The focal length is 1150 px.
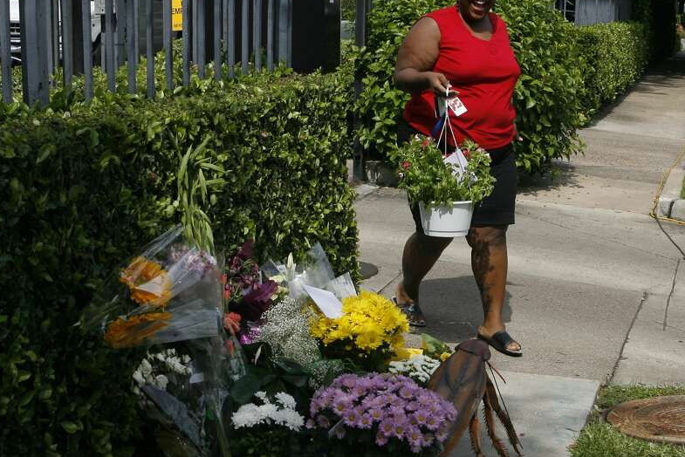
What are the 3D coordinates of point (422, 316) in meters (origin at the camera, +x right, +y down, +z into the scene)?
(0.45, 0.49, 6.36)

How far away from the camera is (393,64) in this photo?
31.9ft

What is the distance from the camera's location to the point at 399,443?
3.54 meters

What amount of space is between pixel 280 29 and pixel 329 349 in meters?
1.92

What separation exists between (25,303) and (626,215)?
7.31 meters

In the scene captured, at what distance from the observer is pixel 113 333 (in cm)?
336

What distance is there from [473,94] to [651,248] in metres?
3.39

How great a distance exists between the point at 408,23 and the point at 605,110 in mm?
9171

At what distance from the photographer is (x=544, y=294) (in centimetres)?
710

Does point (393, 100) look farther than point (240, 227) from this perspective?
Yes

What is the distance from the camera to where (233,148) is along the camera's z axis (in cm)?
437

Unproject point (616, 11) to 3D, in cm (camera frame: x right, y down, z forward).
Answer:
(553, -437, 2318)

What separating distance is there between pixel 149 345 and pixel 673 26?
116 ft

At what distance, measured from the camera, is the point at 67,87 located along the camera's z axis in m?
3.73

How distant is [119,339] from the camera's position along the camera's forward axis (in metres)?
3.38

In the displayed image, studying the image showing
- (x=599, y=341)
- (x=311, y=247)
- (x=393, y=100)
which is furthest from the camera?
(x=393, y=100)

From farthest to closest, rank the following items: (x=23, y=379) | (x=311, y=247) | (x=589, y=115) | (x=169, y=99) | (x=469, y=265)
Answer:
(x=589, y=115)
(x=469, y=265)
(x=311, y=247)
(x=169, y=99)
(x=23, y=379)

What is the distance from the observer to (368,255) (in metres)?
7.83

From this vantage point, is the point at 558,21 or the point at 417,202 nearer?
the point at 417,202

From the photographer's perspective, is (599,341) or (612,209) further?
(612,209)

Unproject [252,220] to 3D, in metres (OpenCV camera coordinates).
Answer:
(-0.36, -0.03, 4.60)

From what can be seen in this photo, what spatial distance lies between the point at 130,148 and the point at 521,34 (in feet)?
21.4

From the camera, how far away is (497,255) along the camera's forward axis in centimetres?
571
